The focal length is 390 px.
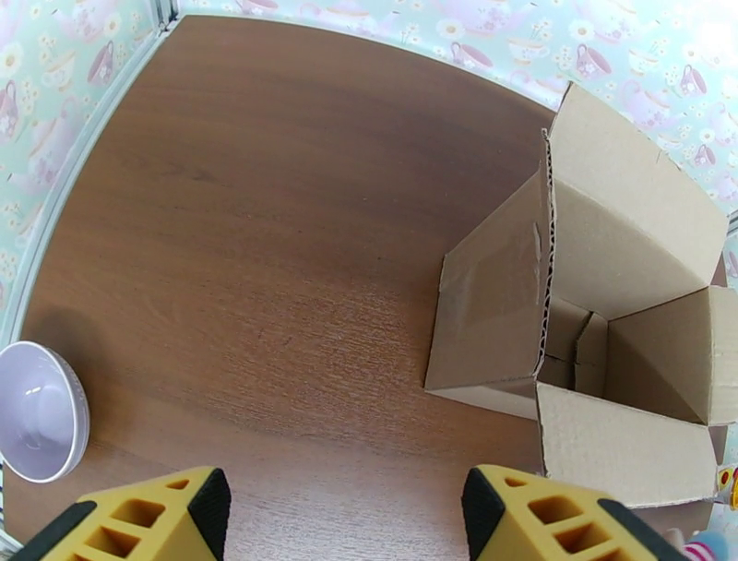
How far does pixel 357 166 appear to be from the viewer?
37.6 centimetres

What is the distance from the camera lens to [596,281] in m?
0.32

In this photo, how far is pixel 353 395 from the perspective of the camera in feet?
1.04

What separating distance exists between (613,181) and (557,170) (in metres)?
0.05

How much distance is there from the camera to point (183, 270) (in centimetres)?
32.0

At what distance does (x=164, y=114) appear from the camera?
0.36m

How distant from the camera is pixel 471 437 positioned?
1.064 feet

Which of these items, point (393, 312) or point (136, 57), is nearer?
point (393, 312)

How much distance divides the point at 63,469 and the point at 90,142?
1.120 feet

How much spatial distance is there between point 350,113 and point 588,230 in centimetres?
27.3

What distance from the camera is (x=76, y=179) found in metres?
0.32

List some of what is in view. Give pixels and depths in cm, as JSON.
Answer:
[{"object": "bowl", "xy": [37, 411], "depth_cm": 24.8}]

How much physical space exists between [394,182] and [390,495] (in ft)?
0.97

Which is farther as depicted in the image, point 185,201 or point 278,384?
point 185,201

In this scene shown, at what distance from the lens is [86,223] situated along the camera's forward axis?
0.31 m

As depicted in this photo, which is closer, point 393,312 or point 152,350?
point 152,350

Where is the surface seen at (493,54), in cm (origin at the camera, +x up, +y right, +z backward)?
(33.6, 20.5, -44.8)

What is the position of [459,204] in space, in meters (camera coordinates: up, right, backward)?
(0.089, 0.114, -0.386)
